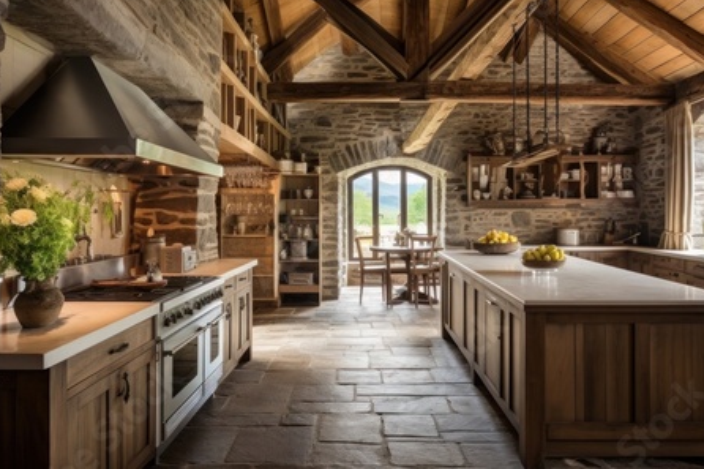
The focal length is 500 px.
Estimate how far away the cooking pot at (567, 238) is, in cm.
771.1
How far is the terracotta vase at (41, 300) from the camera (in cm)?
194.7
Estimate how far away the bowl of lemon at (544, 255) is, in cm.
356.1
